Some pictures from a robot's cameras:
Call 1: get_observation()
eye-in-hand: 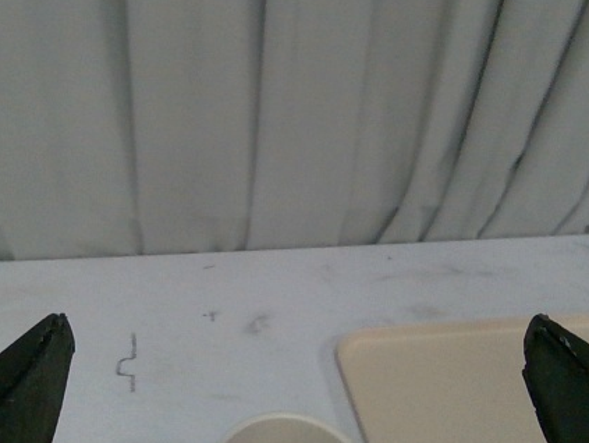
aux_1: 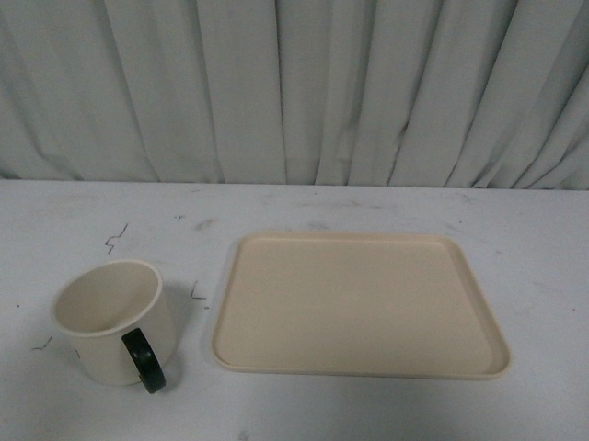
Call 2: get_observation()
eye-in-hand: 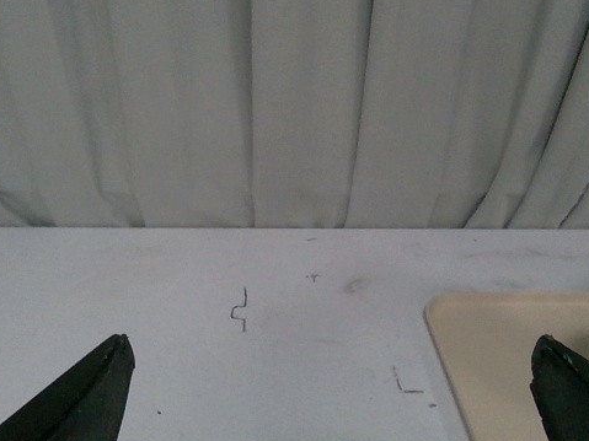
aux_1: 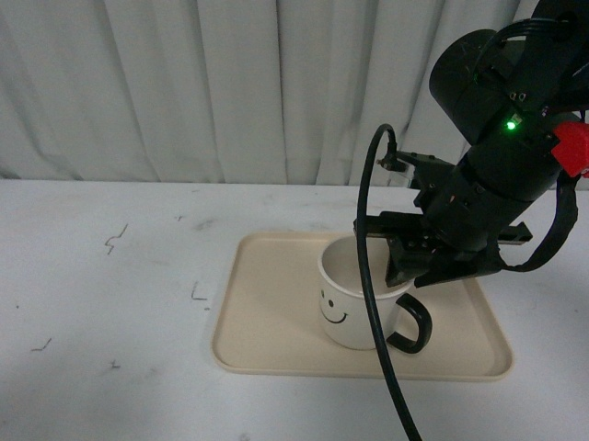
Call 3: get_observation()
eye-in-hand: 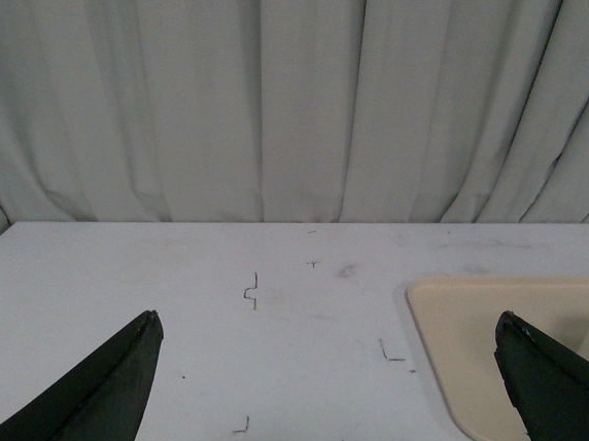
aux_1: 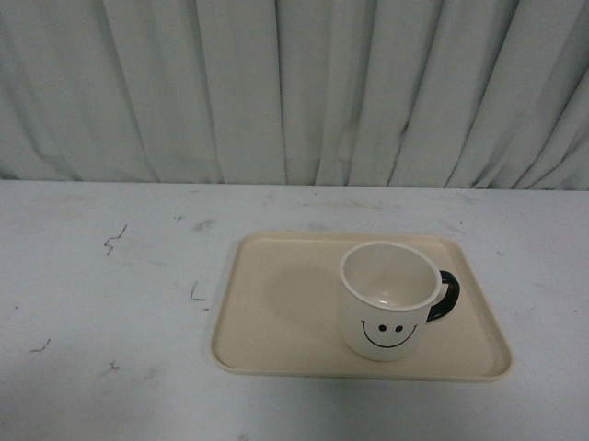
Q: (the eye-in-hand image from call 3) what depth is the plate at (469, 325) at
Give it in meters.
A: 0.458 m
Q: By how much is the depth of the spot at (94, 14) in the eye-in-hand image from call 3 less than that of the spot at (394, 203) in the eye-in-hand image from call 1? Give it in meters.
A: 0.196 m
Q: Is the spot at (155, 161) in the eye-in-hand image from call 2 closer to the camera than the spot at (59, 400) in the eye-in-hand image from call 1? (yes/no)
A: No
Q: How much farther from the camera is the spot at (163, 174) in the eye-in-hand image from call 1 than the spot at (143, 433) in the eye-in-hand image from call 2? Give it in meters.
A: 0.173 m
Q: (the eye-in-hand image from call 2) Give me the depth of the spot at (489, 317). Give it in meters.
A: 0.502 m
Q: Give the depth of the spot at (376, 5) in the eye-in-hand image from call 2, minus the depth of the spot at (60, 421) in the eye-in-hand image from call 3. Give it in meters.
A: 0.416 m
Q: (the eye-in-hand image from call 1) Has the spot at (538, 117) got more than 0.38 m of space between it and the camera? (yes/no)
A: Yes
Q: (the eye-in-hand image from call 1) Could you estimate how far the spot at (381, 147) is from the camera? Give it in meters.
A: 0.597 m
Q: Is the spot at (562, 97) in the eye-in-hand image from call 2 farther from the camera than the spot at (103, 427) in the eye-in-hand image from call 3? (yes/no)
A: Yes
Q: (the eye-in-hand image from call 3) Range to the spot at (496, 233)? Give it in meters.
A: 0.633 m
